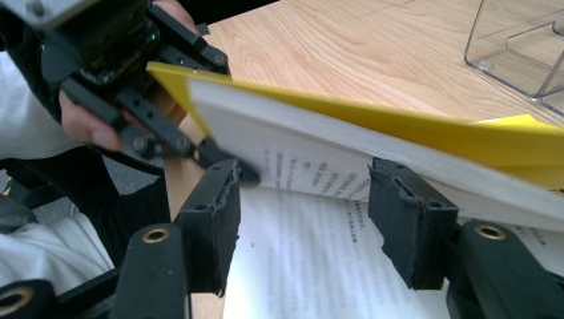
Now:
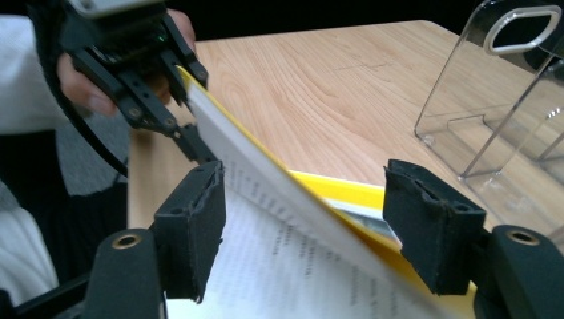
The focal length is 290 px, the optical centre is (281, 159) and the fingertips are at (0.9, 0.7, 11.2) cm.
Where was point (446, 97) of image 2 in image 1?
[497, 15]
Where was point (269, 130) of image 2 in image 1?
[297, 92]
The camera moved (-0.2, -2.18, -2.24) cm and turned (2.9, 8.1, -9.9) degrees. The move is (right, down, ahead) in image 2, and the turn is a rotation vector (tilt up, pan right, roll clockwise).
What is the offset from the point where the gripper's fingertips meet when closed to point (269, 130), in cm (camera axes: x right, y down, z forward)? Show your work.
Same point in image 1: (297, 92)
Lens distortion: small
Without the rotation = (297, 92) rotated by (-2.9, -8.1, 9.9) degrees = (266, 107)
Disparity in y = 107 - 130 = -23 px
Pixels from centre = 107 - 159 = -52 px
Depth = (focal length * move down - pixels from centre * move ahead) / disparity = (290 * (-2.18) - (-52) * (-2.24)) / (-23) = (-632.2 - 116.48) / (-23) = -748.68 / (-23) = 32.6 cm
Right of the camera = (x - centre x) * depth / focal length = (269 - 281) * 32.6 / 290 = -1.3 cm
Down from the camera = (y - centre y) * depth / focal length = (130 - 159) * 32.6 / 290 = -3.3 cm
Offset = (right, down, depth) - fingertips = (-1.3, -3.3, 32.6) - (0.9, 0.7, 11.2) = (-2.2, -4.0, 21.4) cm
Between the fingers? no
